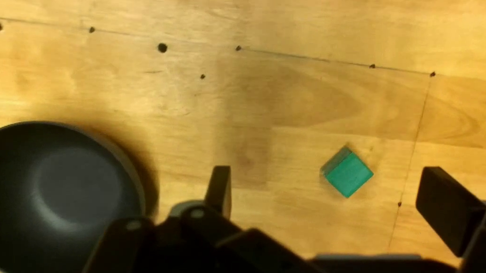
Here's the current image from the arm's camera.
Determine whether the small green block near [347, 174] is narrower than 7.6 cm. Yep.
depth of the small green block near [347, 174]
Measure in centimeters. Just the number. 34.8
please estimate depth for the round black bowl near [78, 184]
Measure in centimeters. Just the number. 37.7
